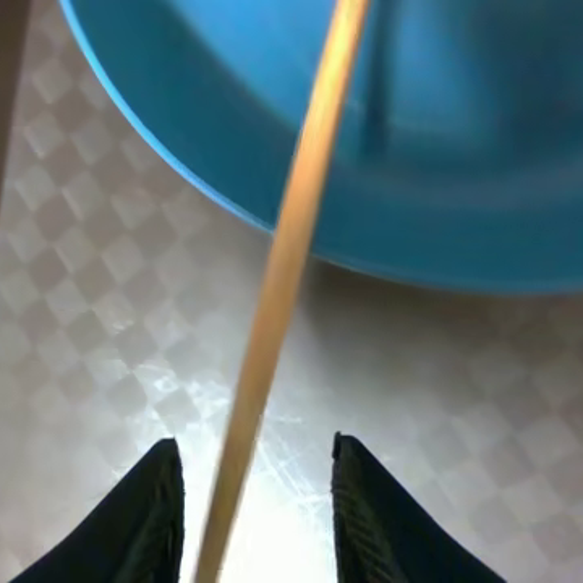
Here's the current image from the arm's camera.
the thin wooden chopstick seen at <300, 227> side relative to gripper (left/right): right
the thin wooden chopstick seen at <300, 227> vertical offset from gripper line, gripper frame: up by 41 millimetres
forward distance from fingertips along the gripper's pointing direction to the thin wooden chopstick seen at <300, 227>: 21 millimetres
